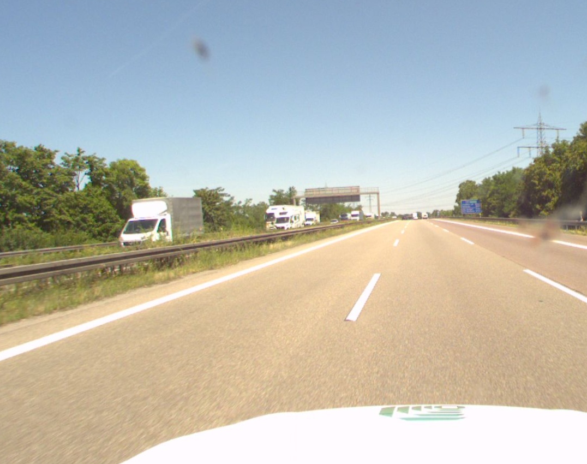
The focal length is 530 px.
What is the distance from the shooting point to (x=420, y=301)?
8888mm

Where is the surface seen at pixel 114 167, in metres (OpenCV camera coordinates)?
(-18.09, -6.93, 62.36)

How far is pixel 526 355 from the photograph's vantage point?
5.15 m

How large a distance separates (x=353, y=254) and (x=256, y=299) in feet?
36.2

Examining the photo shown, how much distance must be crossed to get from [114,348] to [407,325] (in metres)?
3.60

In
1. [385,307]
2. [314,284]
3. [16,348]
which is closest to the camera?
[16,348]

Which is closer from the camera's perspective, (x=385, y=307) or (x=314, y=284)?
(x=385, y=307)

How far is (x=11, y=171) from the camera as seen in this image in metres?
49.6

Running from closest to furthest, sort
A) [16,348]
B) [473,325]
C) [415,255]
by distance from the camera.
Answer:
[473,325] < [16,348] < [415,255]

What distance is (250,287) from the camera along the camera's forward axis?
1212 centimetres

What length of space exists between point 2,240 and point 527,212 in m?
51.6

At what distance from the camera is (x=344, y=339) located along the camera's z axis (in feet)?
21.2

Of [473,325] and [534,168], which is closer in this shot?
[473,325]

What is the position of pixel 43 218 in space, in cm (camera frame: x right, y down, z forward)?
(-2021, -128, 5134)

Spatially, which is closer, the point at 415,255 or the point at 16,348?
the point at 16,348

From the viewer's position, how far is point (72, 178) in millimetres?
59235

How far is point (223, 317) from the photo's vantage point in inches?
340

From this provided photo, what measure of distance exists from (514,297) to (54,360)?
6598 millimetres

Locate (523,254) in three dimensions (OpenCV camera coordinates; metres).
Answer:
(7.96, 0.80, 16.99)

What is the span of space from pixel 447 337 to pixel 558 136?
5688 cm

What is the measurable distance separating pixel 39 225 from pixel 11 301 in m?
43.6

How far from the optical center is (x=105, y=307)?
10627 mm

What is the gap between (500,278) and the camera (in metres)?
11.1
